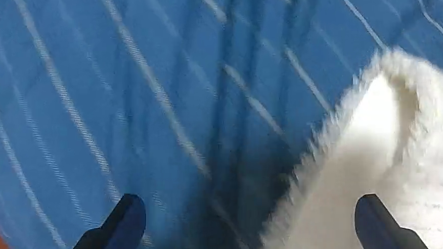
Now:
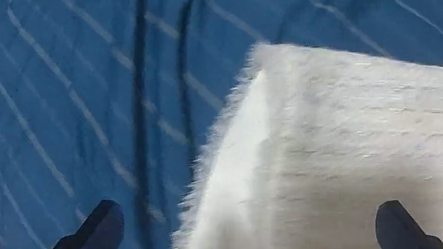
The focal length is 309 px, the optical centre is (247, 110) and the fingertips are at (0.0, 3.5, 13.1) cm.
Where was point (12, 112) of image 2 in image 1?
[30, 35]
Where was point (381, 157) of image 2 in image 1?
out of view
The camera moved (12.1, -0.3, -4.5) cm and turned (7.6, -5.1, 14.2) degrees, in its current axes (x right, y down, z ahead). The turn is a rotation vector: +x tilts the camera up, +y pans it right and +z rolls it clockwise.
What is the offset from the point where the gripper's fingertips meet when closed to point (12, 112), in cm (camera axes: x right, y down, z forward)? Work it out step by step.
Match in image 1: (30, 35)
Lens distortion: too large to triangulate
Depth ≈ 23.7 cm
Right of the camera ≈ -22.9 cm
Down from the camera ≈ 0.2 cm
From the fingertips = (right, down, depth) - fingertips = (-22.9, 0.2, 23.7) - (0.0, 3.5, 13.1) = (-22.9, -3.3, 10.6) cm
Would closing now pinch that exact spot? no
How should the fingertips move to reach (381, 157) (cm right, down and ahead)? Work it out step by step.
Match in image 1: out of view, so can't triangulate
Depth ≈ 18.4 cm
Right of the camera ≈ 8.6 cm
Down from the camera ≈ 3.0 cm
From the fingertips = (right, down, depth) - fingertips = (8.6, 3.0, 18.4) - (0.0, 3.5, 13.1) = (8.6, -0.5, 5.3) cm
Would closing now pinch that exact spot? no
